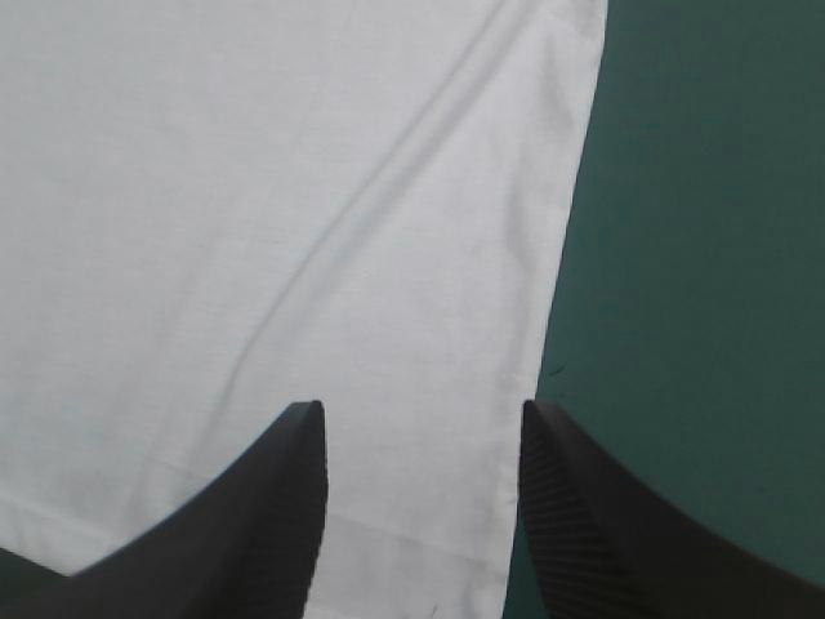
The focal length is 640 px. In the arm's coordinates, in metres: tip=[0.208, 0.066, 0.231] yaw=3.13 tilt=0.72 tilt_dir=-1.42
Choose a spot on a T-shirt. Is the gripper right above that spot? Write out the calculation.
T-shirt: at (259, 194)
Where the gripper would land: (463, 483)
Gap right in the image: about -0.098 m
Gap up in the image: about 0.135 m
Image right, in the arm's axes = (cos(yaw), sin(yaw)) = (cos(3.13), sin(3.13)) = (-1.000, 0.012)
Image up, in the arm's axes = (-sin(yaw), cos(yaw)) = (-0.012, -1.000)
Move = gap right * image right + gap up * image up = -0.098 * (-1.000, 0.012) + 0.135 * (-0.012, -1.000) = (0.096, -0.136) m
New position = tip + move = (0.208, 0.066) + (0.096, -0.136) = (0.304, -0.070) m
Length of the move = sqrt(0.096^2 + (-0.136)^2) = 0.166 m
Lined up (within 0.02 m)? 0.166 >= 0.02, so no
